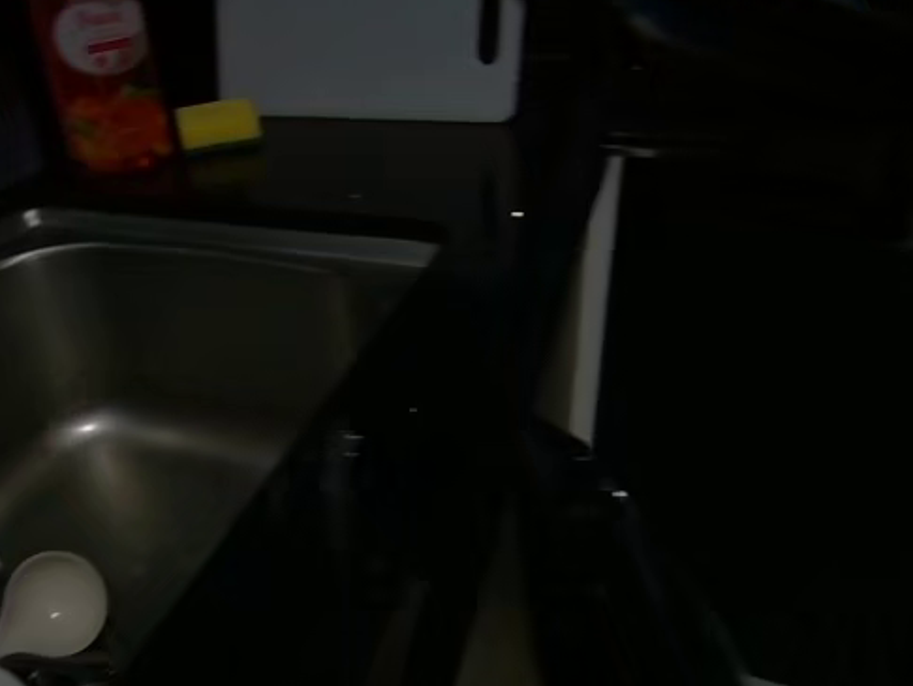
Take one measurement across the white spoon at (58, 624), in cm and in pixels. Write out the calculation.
Actual span ≈ 6.7 cm
Edges: (3, 595), (90, 642)
Span in the image = √((90 − 3)² + (642 − 595)²) = 99 px
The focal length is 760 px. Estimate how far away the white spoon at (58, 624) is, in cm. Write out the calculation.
Distance = focal length × actual span / span in the image = 760 × 6.7 / 99 = 51.4 cm
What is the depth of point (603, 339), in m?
0.82
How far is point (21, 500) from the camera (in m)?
0.60
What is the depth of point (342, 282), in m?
0.54
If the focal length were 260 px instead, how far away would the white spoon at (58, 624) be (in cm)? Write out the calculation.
Distance = focal length × actual span / span in the image = 260 × 6.7 / 99 = 17.6 cm
